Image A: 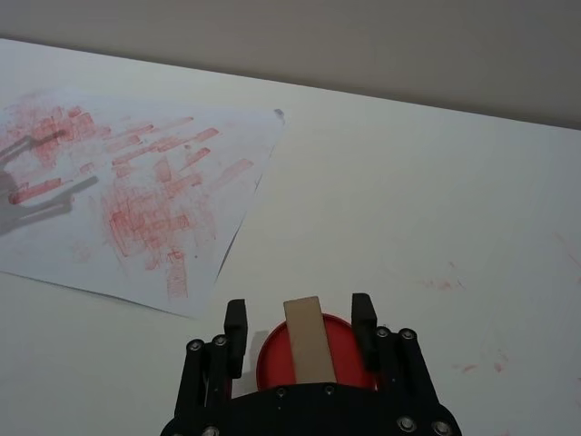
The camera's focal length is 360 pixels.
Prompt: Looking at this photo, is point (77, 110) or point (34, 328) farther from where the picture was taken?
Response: point (77, 110)

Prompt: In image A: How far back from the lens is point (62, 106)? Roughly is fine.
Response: 14 inches

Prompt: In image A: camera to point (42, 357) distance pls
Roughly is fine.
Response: 9 inches

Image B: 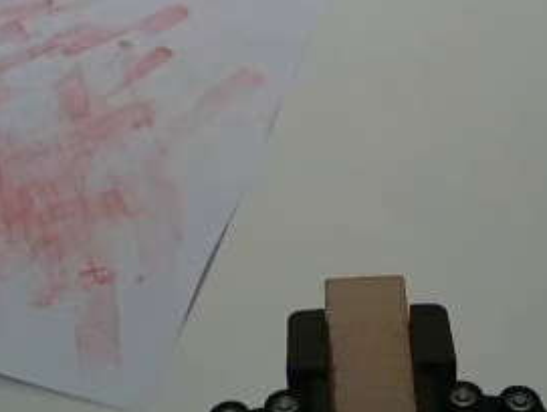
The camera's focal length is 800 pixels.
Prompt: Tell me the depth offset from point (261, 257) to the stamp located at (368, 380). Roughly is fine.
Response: -5 inches

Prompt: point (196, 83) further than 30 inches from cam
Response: no

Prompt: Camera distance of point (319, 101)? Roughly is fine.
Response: 12 inches

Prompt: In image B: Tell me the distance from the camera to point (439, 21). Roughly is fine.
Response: 12 inches

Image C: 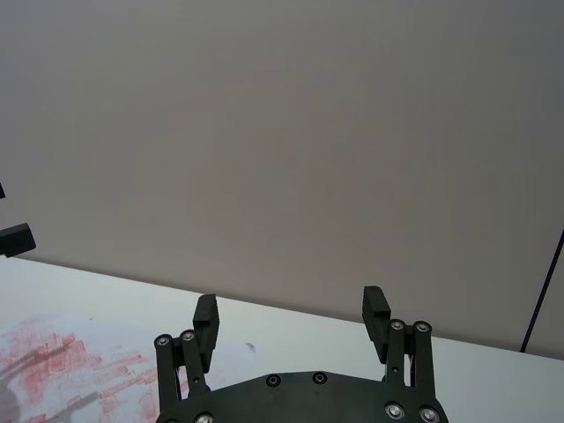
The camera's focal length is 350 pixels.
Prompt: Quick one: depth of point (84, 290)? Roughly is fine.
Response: 18 inches

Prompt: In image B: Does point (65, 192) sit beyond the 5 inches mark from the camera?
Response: yes

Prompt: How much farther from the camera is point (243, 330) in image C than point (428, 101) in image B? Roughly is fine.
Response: 5 inches

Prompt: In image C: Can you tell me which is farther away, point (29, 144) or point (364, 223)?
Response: point (29, 144)

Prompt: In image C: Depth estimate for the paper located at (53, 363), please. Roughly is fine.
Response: 14 inches

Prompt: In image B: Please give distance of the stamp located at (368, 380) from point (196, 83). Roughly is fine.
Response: 7 inches

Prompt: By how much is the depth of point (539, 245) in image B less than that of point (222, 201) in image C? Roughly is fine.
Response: 6 inches

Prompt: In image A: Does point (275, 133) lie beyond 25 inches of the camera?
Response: no

